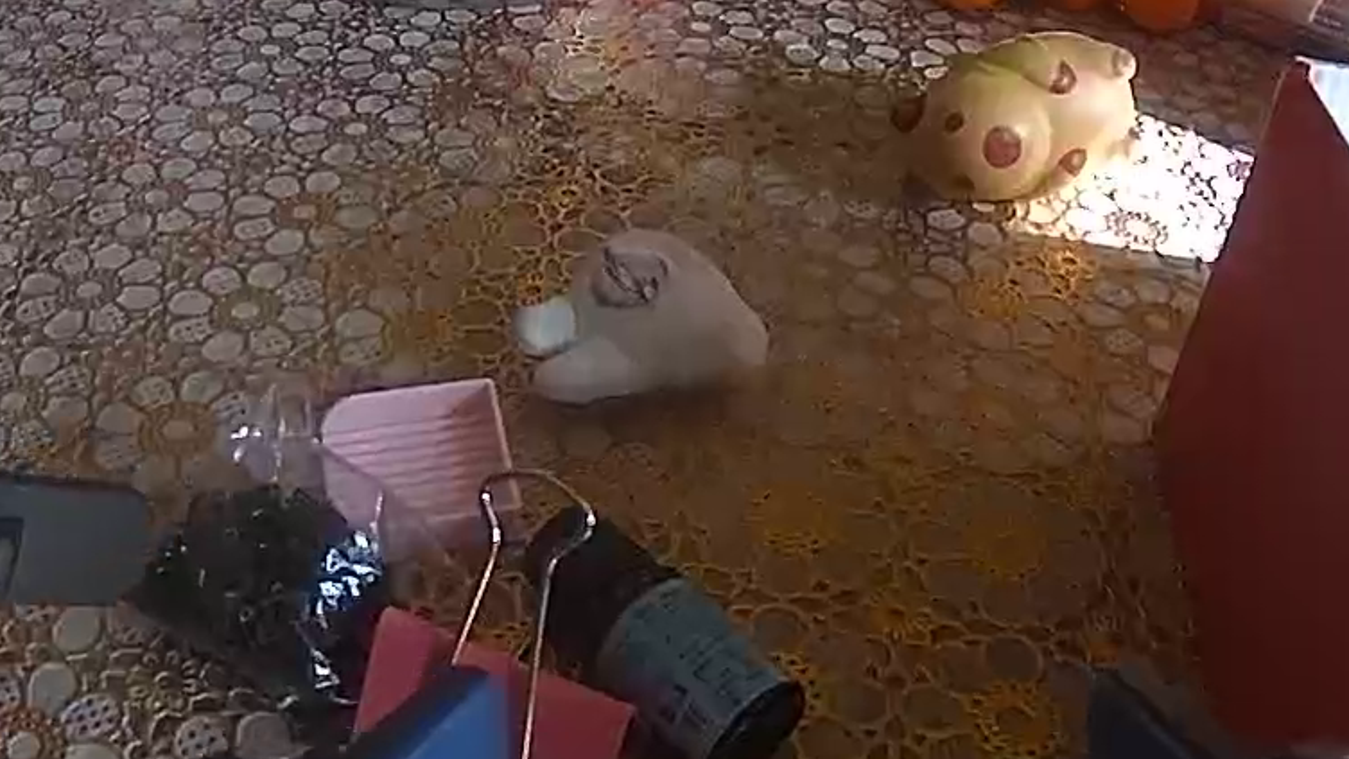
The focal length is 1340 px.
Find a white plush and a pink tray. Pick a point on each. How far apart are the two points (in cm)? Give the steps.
White plush: at (648, 322), depth ≈ 30.6 cm
Pink tray: at (415, 447), depth ≈ 29.2 cm
Offset across the image ≈ 5.9 cm
Depth offset = 30.6 - 29.2 = 1.4 cm
Distance = √(offset across the image² + depth offset²) = √(5.9² + 1.4²) = 6.1 cm
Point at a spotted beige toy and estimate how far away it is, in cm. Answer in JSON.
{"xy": [1025, 115], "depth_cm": 37.2}
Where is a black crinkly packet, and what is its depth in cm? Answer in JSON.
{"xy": [262, 573], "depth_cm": 23.5}
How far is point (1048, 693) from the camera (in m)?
0.268
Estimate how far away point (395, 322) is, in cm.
33.0
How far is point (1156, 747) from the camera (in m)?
0.113
